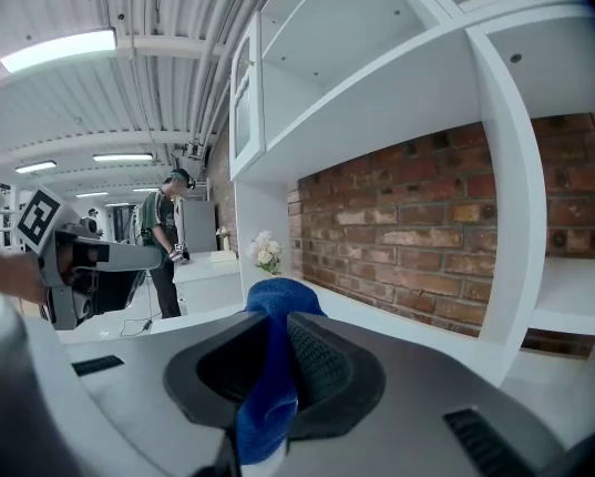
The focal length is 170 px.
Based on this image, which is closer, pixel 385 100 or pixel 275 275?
pixel 385 100

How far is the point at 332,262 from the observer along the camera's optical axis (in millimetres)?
664

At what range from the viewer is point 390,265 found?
476 millimetres

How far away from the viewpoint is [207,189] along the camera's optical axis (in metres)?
2.96

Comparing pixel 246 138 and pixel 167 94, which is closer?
pixel 246 138

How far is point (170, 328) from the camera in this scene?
16.83 inches

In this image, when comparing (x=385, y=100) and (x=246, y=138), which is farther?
(x=246, y=138)

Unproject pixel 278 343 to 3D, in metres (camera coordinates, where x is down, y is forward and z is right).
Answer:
(0.070, 0.103, -0.011)

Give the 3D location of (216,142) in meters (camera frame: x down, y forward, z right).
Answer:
(-1.623, 2.400, -1.335)

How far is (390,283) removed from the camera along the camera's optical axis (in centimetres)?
47.7

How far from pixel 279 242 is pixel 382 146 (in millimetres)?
524

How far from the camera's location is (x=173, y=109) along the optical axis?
176.9 centimetres

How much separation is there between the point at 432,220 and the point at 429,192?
6.9 cm

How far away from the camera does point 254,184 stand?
0.65 m

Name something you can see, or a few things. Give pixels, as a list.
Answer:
- blue cloth (272, 374)

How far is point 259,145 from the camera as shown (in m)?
0.37

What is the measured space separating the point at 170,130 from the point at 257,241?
3.43 metres

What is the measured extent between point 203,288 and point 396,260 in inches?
44.46
